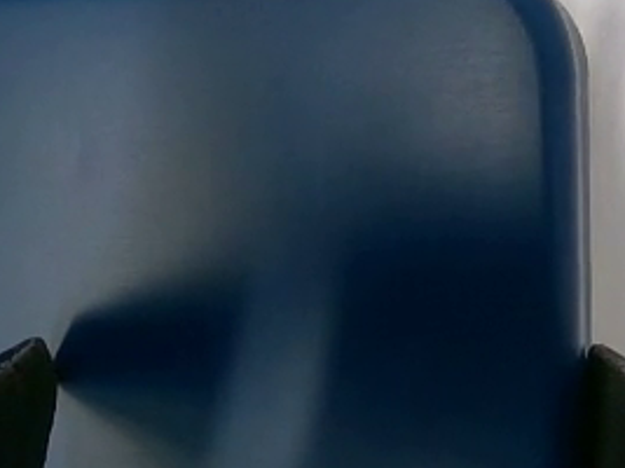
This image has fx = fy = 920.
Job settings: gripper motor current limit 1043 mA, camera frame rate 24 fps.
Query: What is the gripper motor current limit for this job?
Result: 1043 mA
Query: Say how far the spot at (471, 398) is from the blue box at pixel (165, 242). (in cm) Round it. Tell me briefly.
Result: 5 cm
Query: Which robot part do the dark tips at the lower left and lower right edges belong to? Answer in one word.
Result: gripper
Query: i need the depth for the spot at (471, 398)
(in cm) Round it. Answer in a sentence.
Result: The spot at (471, 398) sits about 14 cm away.
Query: The spot at (403, 277) is how far from the camera (cm)? Round it. Tell me briefly.
Result: 14 cm or so.
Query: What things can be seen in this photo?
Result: a dark blue rounded panel, two black gripper fingertips, a pale background
Query: What depth does the camera see the blue box at pixel (165, 242) at (cm)? Round it. Answer in a sentence.
Result: It's 15 cm away.
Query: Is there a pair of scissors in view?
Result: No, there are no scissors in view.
